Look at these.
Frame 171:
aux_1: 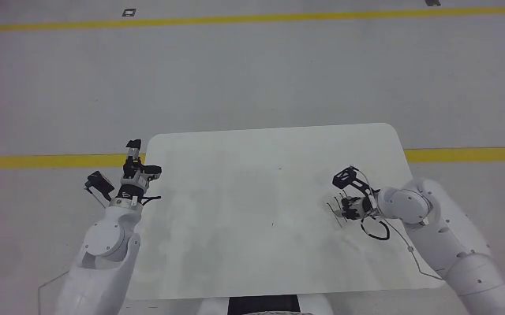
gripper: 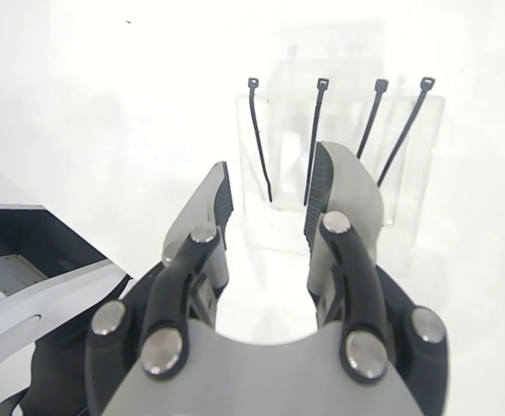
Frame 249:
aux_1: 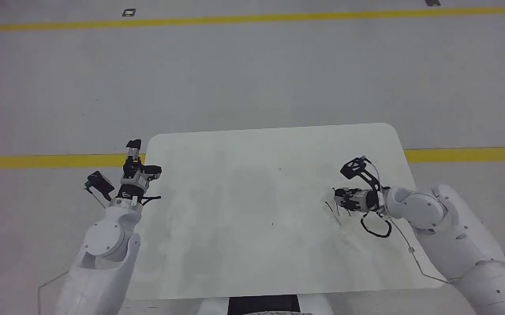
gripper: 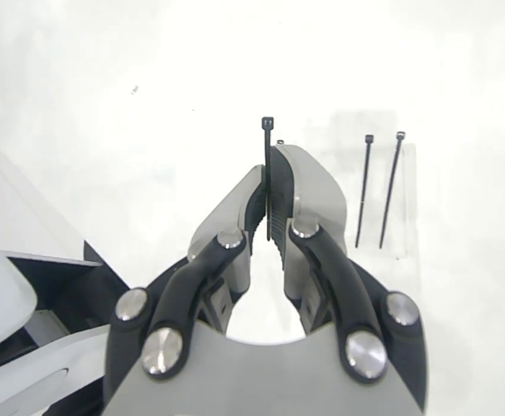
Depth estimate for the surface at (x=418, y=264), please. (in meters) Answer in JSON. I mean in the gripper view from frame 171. {"answer_m": 0.181}
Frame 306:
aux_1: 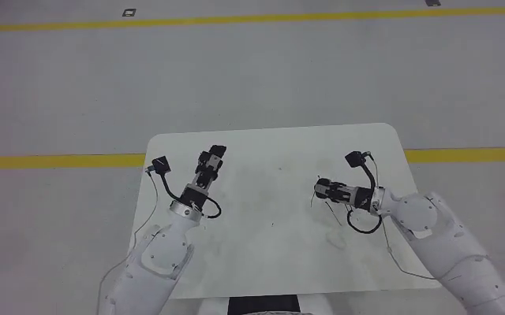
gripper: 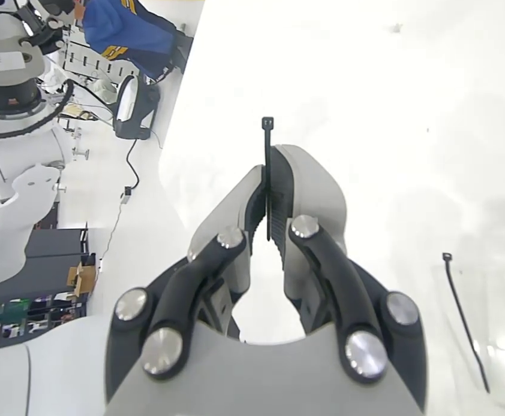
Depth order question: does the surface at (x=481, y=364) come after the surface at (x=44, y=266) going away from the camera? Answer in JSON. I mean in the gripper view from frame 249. {"answer": false}
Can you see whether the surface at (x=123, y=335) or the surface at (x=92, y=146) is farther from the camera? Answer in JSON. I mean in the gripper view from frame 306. {"answer": "surface at (x=92, y=146)"}
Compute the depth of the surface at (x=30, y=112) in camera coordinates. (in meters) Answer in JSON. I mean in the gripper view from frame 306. {"answer_m": 0.306}
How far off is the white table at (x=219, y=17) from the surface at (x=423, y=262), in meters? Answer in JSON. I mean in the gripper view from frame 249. {"answer_m": 0.257}
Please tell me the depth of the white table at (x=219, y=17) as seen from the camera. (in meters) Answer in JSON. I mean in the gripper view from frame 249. {"answer_m": 0.209}
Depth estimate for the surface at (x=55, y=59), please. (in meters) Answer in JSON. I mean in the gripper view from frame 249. {"answer_m": 0.307}
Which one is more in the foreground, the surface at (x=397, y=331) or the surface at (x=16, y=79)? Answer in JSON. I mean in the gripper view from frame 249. {"answer": "surface at (x=397, y=331)"}
